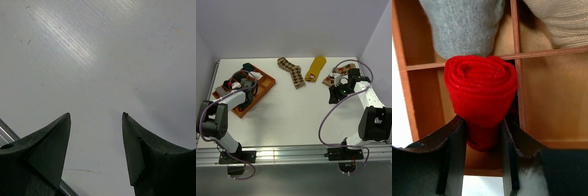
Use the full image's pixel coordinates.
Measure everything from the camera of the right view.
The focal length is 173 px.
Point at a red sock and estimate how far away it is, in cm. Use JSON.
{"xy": [480, 89], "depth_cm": 10.0}
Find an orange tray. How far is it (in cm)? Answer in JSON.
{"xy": [563, 52], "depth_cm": 10.6}
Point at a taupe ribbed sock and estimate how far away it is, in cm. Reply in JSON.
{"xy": [580, 13], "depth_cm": 9.3}
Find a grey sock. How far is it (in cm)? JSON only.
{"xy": [463, 21], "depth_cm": 10.9}
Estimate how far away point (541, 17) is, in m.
0.106
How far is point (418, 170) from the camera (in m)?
0.052
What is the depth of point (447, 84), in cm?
10.3
